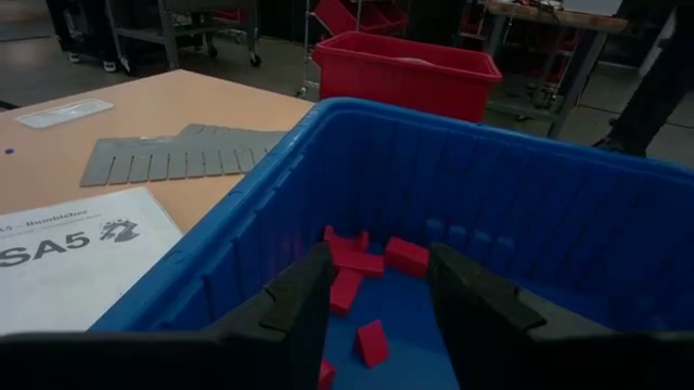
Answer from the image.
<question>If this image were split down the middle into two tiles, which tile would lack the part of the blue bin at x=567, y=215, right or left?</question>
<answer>Left</answer>
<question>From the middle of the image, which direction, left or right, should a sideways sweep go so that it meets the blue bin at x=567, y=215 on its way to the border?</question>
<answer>Right</answer>
